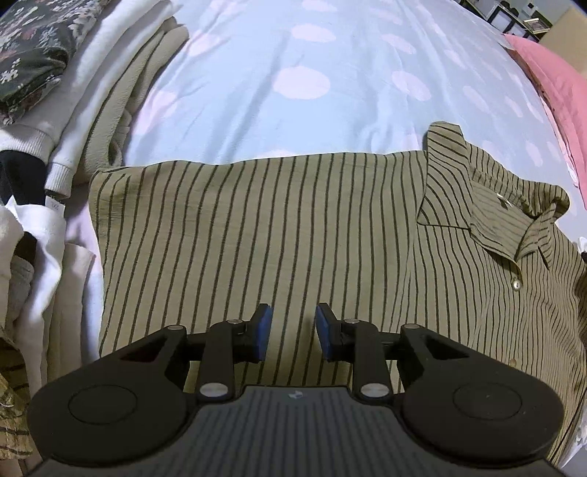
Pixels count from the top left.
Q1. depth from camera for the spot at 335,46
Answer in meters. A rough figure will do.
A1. 0.32 m

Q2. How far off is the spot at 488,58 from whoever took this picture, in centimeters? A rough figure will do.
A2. 49 cm

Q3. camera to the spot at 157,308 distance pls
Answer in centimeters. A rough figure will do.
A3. 18 cm

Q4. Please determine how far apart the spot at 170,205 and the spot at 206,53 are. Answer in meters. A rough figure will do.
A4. 0.23 m

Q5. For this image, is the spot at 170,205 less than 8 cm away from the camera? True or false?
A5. false

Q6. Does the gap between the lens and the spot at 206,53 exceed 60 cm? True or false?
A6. false

